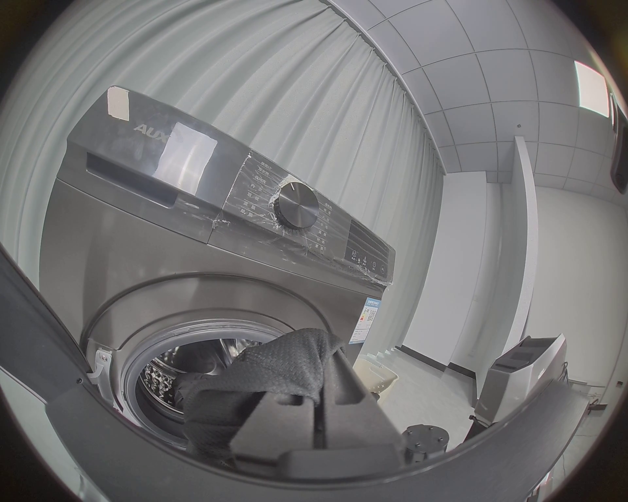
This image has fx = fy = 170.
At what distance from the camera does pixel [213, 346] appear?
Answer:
about 17.3 inches
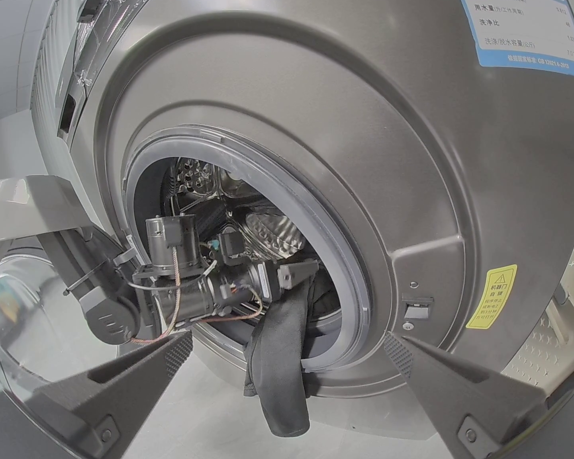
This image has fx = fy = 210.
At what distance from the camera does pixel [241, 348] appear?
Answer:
about 11.9 inches
